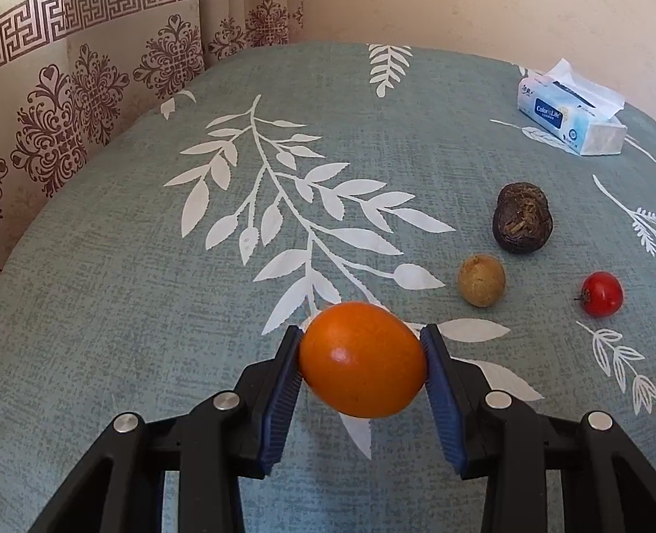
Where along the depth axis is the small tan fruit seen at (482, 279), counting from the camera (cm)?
16.6
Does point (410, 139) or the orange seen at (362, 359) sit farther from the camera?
point (410, 139)
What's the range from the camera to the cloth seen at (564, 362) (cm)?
15.1
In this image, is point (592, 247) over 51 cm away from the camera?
No
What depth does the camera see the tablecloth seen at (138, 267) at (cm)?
19.1
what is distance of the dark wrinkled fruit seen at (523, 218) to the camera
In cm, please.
18.9
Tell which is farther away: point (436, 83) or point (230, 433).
point (436, 83)
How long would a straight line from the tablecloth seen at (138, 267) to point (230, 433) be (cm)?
15.3
